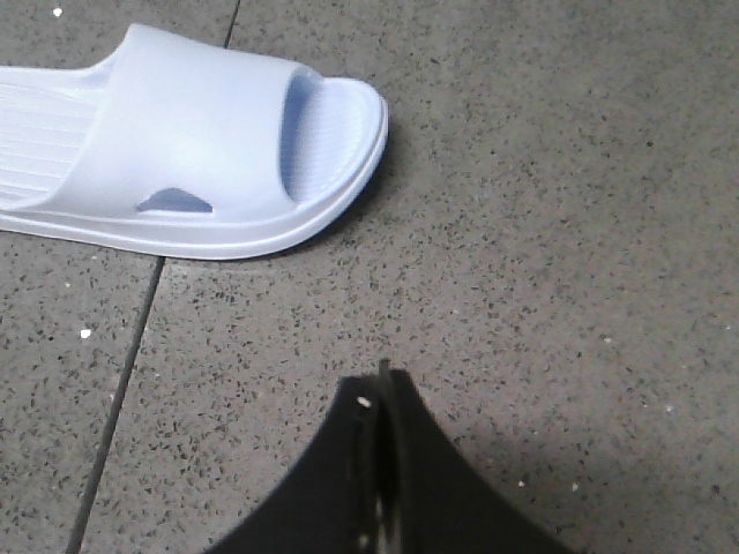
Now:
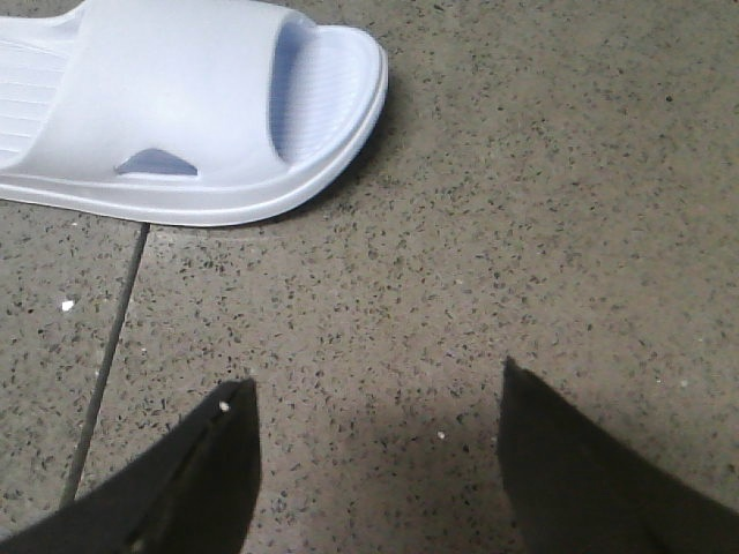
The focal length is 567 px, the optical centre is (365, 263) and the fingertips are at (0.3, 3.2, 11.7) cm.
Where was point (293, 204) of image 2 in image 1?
[300, 239]
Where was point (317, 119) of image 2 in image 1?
[323, 161]
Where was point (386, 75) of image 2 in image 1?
[386, 122]
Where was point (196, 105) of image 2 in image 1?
[213, 149]
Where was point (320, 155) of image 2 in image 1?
[325, 194]
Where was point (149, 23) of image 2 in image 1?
[172, 76]
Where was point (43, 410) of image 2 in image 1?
[60, 432]
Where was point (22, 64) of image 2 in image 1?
[52, 111]
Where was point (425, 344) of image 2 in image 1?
[424, 370]
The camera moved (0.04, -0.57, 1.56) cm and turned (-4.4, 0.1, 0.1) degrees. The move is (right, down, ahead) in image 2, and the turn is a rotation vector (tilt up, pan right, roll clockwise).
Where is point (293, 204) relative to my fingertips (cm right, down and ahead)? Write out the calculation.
Same point in image 1: (300, 239)
Lens distortion: small
Without the rotation = (300, 239) rotated by (4.4, -0.1, -0.1) degrees = (299, 195)
Disparity in y = 195 - 204 = -9 px, too small to triangulate
Estimated depth ≈ 23.9 cm
Right of the camera = (x - centre x) * depth / focal length = (293 - 365) * 23.9 / 567 = -3.0 cm
Down from the camera = (y - centre y) * depth / focal length = (204 - 263) * 23.9 / 567 = -2.5 cm
Offset = (right, down, depth) - fingertips = (-3.0, -2.5, 23.9) - (0.3, 3.2, 11.7) = (-3.3, -5.7, 12.2) cm
Between the fingers? no
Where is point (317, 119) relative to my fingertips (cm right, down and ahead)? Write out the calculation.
Same point in image 1: (323, 161)
Lens distortion: small
Without the rotation = (323, 161) rotated by (4.4, -0.1, -0.1) degrees = (321, 115)
Disparity in x = 321 - 317 = 4 px, too small to triangulate
Estimated depth ≈ 24.5 cm
Right of the camera = (x - centre x) * depth / focal length = (317 - 365) * 24.5 / 567 = -2.1 cm
Down from the camera = (y - centre y) * depth / focal length = (119 - 263) * 24.5 / 567 = -6.2 cm
Offset = (right, down, depth) - fingertips = (-2.1, -6.2, 24.5) - (0.3, 3.2, 11.7) = (-2.4, -9.4, 12.8) cm
Between the fingers? no
